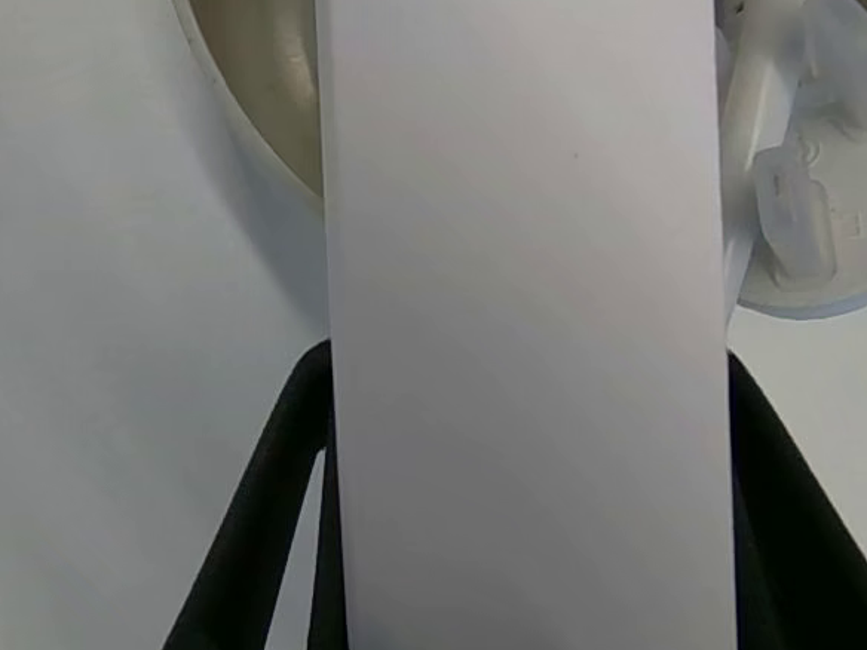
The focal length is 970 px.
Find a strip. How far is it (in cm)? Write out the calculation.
Position in the image: (526, 353)
Opposite edges: (336, 399), (726, 382)
Span in pixels = sqrt((726 - 336)^2 + (399 - 382)^2) = 390 px
Real span: about 3.2 cm
Distance from the camera = focal length * real span / span in pixels = 970 * 3.2 / 390 = 8.0 cm
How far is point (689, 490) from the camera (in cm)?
8.0
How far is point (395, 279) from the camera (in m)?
0.080
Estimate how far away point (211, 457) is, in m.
0.193
